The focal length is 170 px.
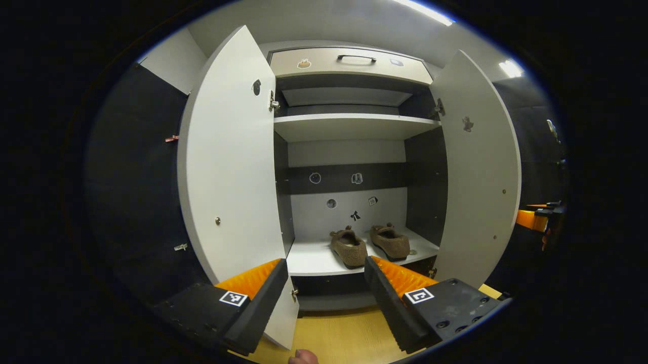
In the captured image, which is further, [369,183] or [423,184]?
[369,183]

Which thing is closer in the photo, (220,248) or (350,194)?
(220,248)

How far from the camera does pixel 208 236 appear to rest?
0.111 m

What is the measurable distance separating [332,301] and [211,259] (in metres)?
0.537

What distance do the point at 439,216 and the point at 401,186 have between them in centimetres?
24.7

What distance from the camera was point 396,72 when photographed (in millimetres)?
361

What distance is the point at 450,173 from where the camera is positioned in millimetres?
345

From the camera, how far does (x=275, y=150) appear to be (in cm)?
42.5

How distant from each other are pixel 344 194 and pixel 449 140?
430mm

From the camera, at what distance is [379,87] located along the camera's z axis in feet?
1.445

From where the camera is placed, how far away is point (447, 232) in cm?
34.0

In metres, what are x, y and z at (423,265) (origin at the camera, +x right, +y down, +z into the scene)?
(0.352, 0.325, 0.417)

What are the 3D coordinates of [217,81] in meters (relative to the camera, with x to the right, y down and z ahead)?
(-0.116, -0.128, 0.113)

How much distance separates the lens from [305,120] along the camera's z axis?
1.244 ft

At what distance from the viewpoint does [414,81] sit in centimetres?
36.7

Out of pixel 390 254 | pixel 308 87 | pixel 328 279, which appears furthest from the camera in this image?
pixel 328 279

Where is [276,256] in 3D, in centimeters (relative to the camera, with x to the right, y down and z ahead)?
(-10.0, 17.8, 30.5)

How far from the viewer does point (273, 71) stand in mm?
356

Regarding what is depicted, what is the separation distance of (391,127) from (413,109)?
187 millimetres

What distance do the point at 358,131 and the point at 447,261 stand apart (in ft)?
1.772

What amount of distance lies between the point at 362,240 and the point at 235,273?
37.0 cm

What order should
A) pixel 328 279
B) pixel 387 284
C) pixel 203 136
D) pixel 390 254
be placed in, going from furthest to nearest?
pixel 328 279 > pixel 390 254 > pixel 203 136 > pixel 387 284

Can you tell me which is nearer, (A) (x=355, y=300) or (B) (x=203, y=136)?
(B) (x=203, y=136)
